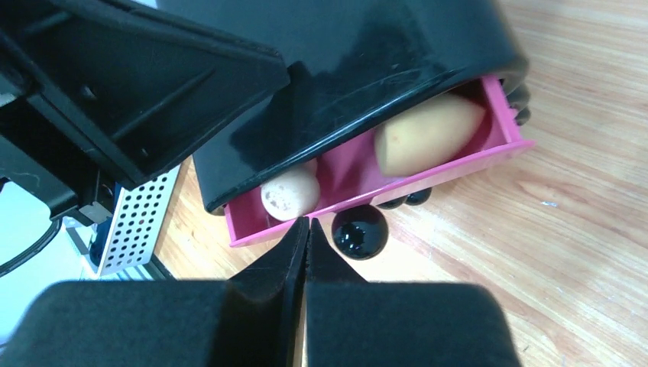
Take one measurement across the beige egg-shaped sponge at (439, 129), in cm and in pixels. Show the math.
Actual size ≈ 5.1 cm
Endpoints: (377, 160), (482, 108)
Size in the image = √((482 − 377)² + (160 − 108)²) = 117 px
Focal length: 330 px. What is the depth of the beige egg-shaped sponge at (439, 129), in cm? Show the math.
Distance from the camera = focal length × actual size / size in the image = 330 × 5.1 / 117 = 14.4 cm
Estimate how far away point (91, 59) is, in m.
0.114
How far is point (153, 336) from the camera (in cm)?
3.0
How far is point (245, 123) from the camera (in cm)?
17.8
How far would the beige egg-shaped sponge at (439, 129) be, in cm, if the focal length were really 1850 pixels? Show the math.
Distance from the camera = focal length × actual size / size in the image = 1850 × 5.1 / 117 = 80.6 cm
